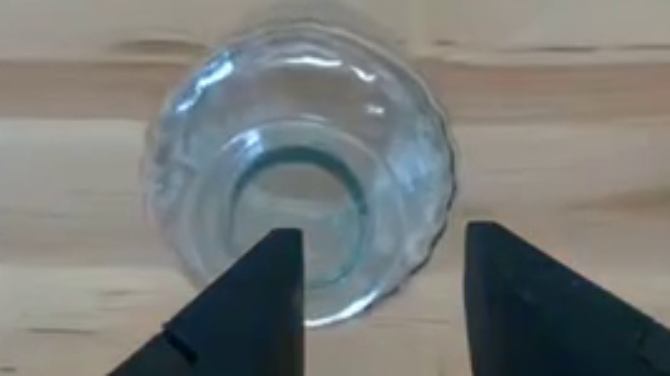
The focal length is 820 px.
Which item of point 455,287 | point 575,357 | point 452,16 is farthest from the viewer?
point 455,287

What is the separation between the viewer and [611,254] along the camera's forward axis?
242mm

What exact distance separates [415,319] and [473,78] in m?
0.07

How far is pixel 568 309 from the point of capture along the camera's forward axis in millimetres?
82

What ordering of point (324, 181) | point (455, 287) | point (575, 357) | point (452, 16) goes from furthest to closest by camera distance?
1. point (455, 287)
2. point (452, 16)
3. point (324, 181)
4. point (575, 357)

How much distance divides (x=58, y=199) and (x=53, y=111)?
0.03m

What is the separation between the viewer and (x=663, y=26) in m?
0.22

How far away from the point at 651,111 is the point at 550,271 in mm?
156

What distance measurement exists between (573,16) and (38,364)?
0.611 feet

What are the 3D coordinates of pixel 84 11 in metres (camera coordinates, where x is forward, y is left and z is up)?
(0.218, 0.069, 0.049)

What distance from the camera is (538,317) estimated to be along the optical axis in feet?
0.26

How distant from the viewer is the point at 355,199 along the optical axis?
0.432 ft

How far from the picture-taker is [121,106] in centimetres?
22.6

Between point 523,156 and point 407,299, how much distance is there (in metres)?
0.05

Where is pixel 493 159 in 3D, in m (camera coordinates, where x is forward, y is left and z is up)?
(0.233, -0.044, 0.009)

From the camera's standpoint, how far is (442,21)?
221 mm

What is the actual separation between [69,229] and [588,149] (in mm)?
151

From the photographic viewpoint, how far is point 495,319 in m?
0.09

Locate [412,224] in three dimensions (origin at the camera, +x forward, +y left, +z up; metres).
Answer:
(0.136, -0.013, -0.006)

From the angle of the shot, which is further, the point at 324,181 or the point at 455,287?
the point at 455,287

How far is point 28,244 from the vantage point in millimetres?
237

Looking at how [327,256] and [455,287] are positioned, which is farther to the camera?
[455,287]

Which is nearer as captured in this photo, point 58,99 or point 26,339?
point 58,99
